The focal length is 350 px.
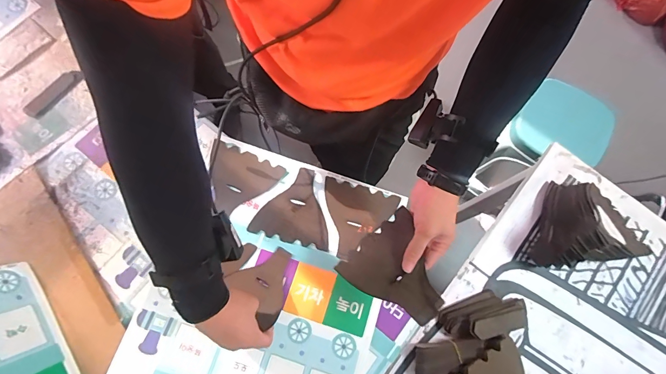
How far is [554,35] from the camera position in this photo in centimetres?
40.5

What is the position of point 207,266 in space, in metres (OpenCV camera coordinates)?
(-0.149, 0.094, 0.410)

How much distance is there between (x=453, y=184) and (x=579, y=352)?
403 mm

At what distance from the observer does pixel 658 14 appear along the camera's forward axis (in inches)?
70.01

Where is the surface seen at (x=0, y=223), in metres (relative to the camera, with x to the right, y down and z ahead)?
(-0.604, 0.066, 0.630)

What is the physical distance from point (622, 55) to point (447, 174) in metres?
2.198

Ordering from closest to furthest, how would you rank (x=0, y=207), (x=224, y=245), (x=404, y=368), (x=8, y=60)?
(x=224, y=245)
(x=404, y=368)
(x=0, y=207)
(x=8, y=60)

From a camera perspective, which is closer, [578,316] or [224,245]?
[224,245]

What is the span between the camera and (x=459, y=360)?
0.556m

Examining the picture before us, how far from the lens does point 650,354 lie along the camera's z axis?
598 millimetres

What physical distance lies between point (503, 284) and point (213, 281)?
0.505 m

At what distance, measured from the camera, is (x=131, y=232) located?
2.097ft

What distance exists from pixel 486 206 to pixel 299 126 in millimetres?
651

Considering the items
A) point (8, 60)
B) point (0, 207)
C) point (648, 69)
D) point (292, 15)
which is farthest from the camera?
point (648, 69)

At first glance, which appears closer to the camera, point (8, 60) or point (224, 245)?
point (224, 245)

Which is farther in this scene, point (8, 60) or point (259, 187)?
point (8, 60)

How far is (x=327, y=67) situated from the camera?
0.440 m

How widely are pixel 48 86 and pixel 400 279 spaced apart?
2.597 feet

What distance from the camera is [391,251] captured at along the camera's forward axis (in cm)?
51.5

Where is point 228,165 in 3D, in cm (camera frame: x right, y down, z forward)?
(-20.1, -4.2, 66.6)

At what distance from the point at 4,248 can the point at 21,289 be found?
0.331 ft

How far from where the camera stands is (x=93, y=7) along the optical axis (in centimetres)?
26.5

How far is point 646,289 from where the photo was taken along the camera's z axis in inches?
25.37
